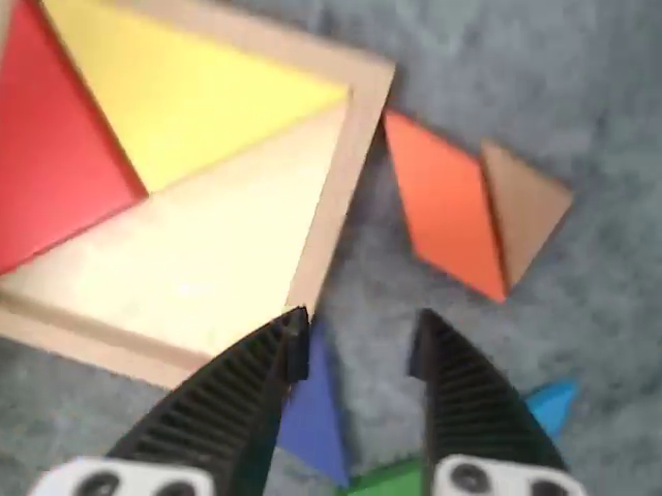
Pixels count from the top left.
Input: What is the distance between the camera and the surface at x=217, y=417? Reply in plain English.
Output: Estimated at 87mm.
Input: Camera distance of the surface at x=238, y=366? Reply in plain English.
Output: The depth is 102mm.
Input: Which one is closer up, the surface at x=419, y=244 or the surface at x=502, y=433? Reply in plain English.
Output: The surface at x=502, y=433 is nearer the lens.
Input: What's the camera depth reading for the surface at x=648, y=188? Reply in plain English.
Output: The surface at x=648, y=188 sits about 157mm away.
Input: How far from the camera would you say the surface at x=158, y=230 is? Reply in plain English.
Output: It's 160mm away.
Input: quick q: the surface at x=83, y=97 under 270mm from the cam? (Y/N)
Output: Y
